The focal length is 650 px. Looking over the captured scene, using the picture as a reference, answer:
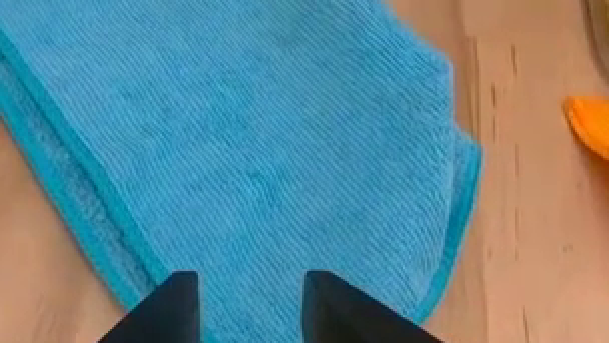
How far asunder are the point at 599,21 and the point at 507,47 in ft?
0.161

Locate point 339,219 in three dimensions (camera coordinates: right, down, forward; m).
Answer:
(0.011, 0.017, 0.229)

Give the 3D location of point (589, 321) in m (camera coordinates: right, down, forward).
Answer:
(0.098, 0.053, 0.243)

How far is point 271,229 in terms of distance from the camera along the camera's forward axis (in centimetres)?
22.1

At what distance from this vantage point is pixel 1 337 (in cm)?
18.3

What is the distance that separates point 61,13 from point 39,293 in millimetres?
107

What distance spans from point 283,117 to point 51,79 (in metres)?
0.085

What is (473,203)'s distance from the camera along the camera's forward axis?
0.249m

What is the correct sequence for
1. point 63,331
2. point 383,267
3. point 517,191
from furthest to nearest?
point 517,191 → point 383,267 → point 63,331

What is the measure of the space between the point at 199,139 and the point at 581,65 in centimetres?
16.9

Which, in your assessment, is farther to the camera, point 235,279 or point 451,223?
point 451,223

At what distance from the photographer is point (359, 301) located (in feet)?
0.309

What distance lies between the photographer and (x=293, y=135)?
239 mm

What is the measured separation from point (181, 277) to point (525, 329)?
169 mm

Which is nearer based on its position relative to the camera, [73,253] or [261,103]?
[73,253]

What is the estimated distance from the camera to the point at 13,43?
0.222m

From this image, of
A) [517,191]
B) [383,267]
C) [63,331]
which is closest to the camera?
[63,331]

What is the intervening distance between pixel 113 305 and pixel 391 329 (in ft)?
0.442

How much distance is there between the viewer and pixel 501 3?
11.74 inches

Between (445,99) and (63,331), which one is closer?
(63,331)

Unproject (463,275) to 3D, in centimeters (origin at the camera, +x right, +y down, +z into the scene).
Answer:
(5.4, 3.6, 23.6)

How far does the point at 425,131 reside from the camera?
9.60 inches

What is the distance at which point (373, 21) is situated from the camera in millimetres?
258
